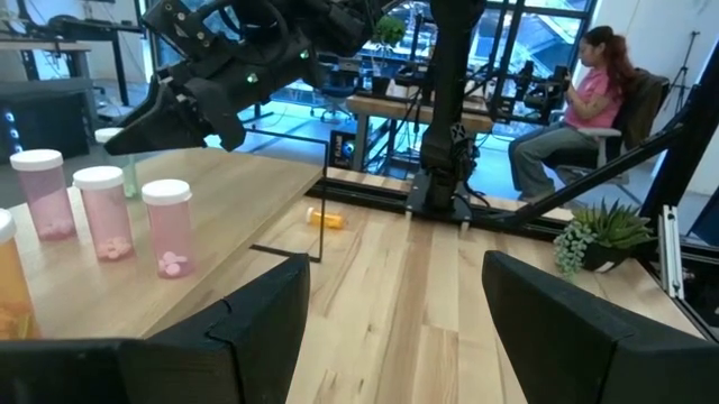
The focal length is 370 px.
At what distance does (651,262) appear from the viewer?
2.059ft

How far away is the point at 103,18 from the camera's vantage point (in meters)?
3.34

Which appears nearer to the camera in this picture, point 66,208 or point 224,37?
point 66,208

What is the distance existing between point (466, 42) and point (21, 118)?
307.5 cm

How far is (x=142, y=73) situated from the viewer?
3.67 meters

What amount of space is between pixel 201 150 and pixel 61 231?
0.24 meters

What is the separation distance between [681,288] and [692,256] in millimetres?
130

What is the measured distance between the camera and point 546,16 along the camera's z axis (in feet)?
11.05

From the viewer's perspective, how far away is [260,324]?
0.222 feet

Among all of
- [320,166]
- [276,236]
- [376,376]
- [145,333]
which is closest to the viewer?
[145,333]

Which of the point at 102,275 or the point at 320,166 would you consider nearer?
the point at 102,275

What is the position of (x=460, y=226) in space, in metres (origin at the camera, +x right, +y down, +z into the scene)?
(0.183, 0.039, 0.690)

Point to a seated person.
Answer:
(579,112)

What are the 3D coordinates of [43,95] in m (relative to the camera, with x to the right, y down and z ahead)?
(-2.204, -0.756, 2.480)

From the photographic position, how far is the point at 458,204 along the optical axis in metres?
0.71

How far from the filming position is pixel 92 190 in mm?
226

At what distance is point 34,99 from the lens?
2.43 metres

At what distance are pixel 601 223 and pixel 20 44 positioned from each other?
373.6 centimetres
